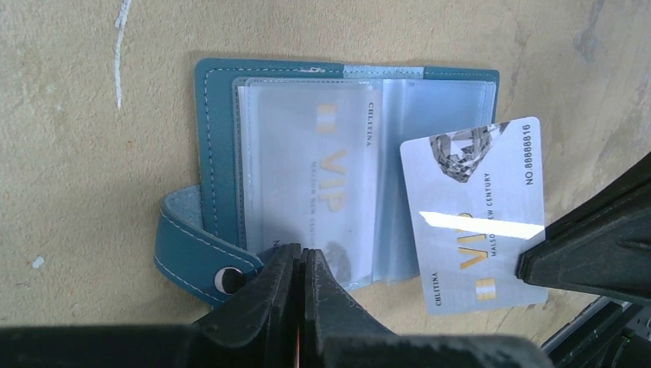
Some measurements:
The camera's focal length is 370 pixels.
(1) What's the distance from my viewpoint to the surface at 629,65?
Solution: 30 cm
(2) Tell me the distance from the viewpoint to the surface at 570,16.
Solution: 24 cm
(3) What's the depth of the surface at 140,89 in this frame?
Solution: 12 cm
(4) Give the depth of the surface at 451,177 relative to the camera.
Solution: 15 cm
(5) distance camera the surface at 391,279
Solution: 18 cm
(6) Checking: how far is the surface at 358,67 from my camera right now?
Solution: 15 cm
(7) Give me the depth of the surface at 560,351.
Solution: 35 cm
